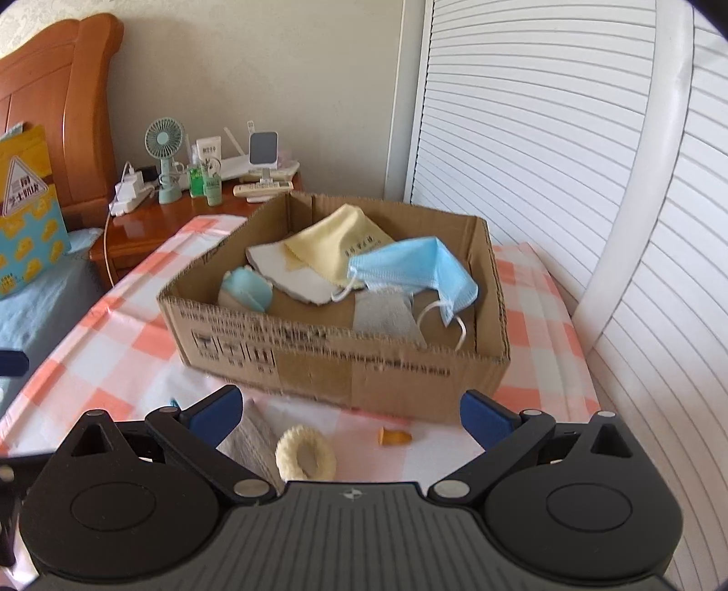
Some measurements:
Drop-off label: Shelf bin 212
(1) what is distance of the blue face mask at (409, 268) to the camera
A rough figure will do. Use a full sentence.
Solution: The blue face mask at (409, 268) is at a depth of 13 inches.
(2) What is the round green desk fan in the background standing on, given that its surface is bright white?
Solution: The surface is brown, not white.
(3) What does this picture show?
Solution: A black gripper with blue pads reaches toward a table where a few small items lie in front of an open cardboard box holding soft, crumpled things, with a small fan and a white shutter behind.
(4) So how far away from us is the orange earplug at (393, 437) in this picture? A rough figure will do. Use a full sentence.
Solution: From the viewpoint of this photo, the orange earplug at (393, 437) is 9 inches away.
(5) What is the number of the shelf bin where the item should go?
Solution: The item should go in shelf bin 212.
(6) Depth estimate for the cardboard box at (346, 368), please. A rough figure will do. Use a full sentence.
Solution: From where the picture was taken, the cardboard box at (346, 368) is about 9 inches away.
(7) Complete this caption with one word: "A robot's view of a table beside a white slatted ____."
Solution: Shutter
